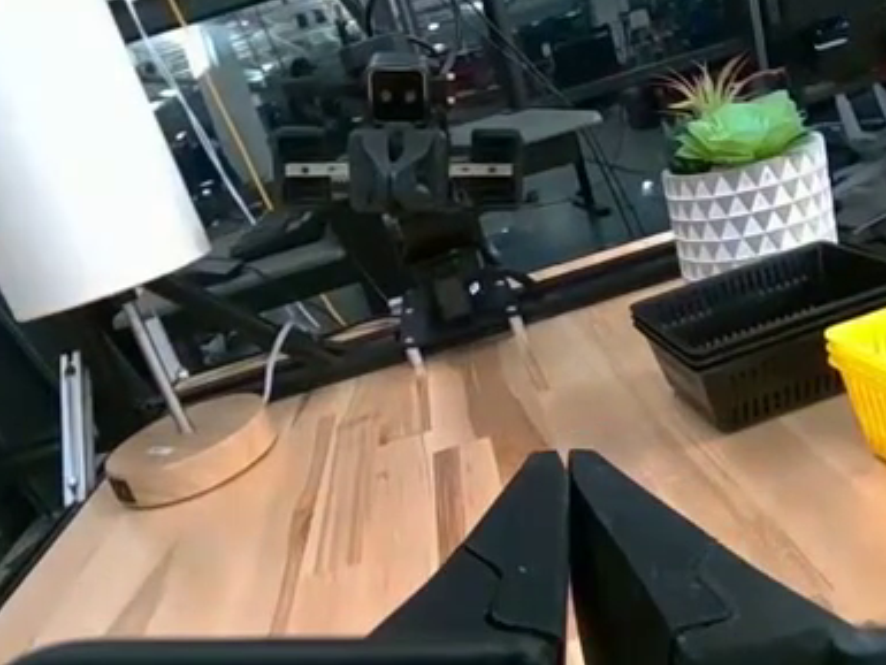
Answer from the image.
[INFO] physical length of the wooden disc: 13.6cm.
